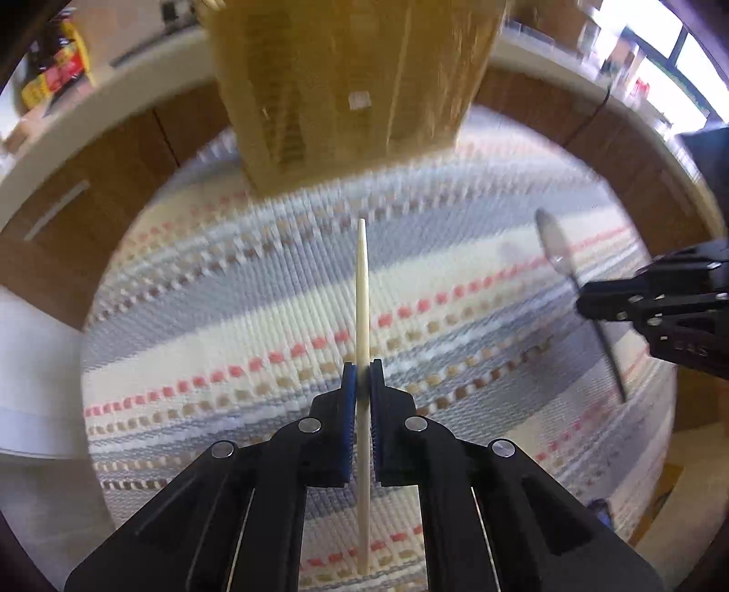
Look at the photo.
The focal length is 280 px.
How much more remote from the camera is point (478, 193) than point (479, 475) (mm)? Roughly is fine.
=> 132
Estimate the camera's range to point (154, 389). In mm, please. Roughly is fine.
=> 126
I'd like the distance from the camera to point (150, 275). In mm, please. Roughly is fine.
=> 151
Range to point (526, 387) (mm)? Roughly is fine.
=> 144
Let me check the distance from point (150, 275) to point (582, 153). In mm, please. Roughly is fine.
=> 928
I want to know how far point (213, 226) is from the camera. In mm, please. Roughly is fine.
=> 167
